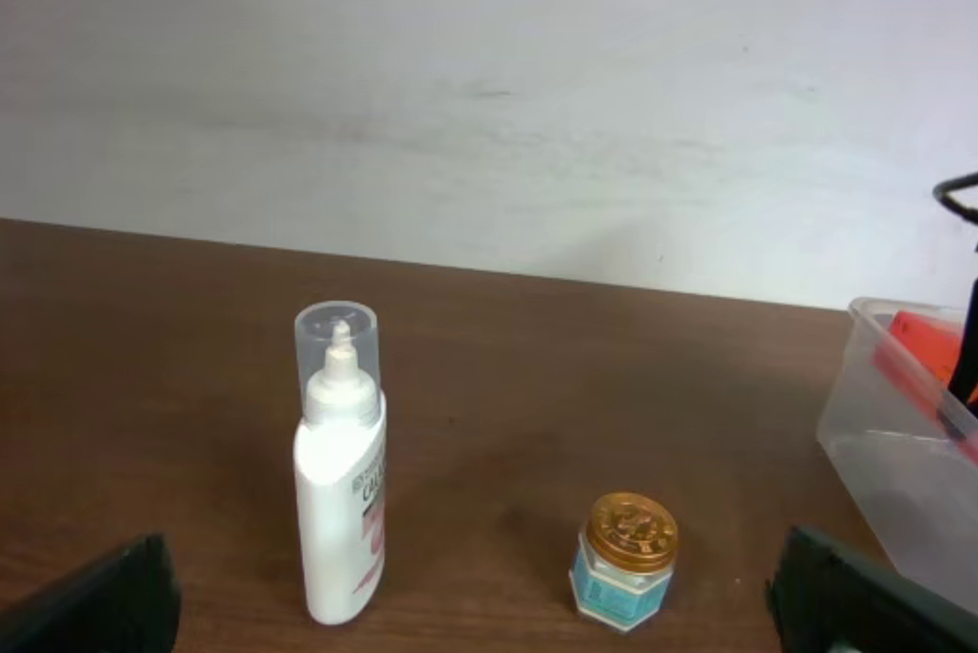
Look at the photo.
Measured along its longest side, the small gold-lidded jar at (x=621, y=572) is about 2.3 inches.
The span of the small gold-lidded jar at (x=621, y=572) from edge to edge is 1.6 inches.
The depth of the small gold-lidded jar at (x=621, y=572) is 10.4 inches.
